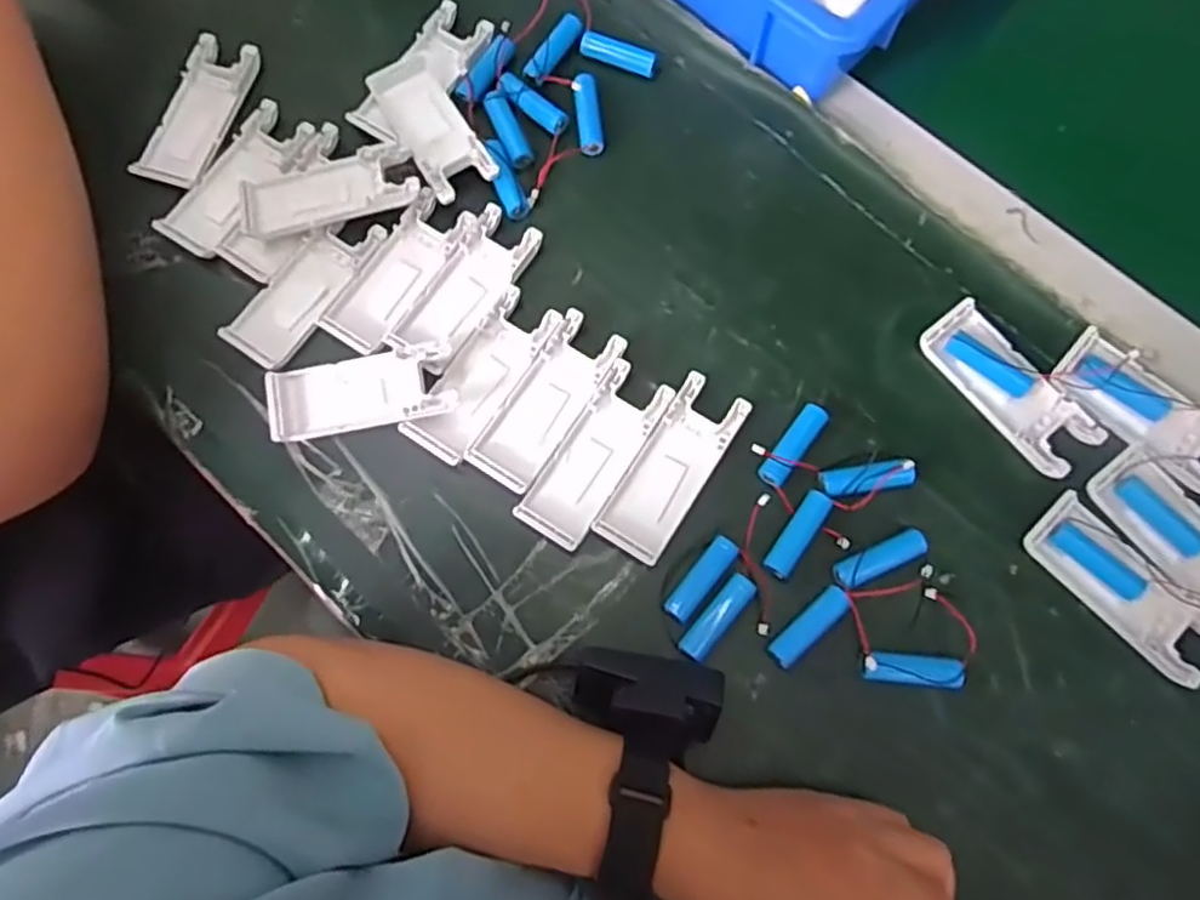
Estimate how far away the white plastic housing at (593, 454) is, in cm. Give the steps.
Edges: (665, 385), (558, 546)
Physical size ≈ 10.7 cm
Apparent size = √((665 − 558)² + (546 − 385)²) = 193 px
Focal length ≈ 770 px
Depth = focal length × physical size ÷ apparent size = 770 × 10.7 ÷ 193 = 42.7 cm
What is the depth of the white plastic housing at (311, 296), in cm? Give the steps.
Edges: (379, 224), (250, 359)
Physical size ≈ 10.9 cm
Apparent size = √((379 − 250)² + (359 − 224)²) = 187 px
Depth = focal length × physical size ÷ apparent size = 770 × 10.9 ÷ 187 = 44.9 cm
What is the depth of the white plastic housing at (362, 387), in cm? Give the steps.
Edges: (268, 424), (456, 391)
Physical size ≈ 10.7 cm
Apparent size = √((456 − 268)² + (424 − 391)²) = 191 px
Depth = focal length × physical size ÷ apparent size = 770 × 10.7 ÷ 191 = 43.1 cm
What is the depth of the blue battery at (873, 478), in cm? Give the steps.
Edges: (820, 485), (916, 470)
Physical size ≈ 5.2 cm
Apparent size = √((916 − 820)² + (485 − 470)²) = 97 px
Depth = focal length × physical size ÷ apparent size = 770 × 5.2 ÷ 97 = 41.3 cm
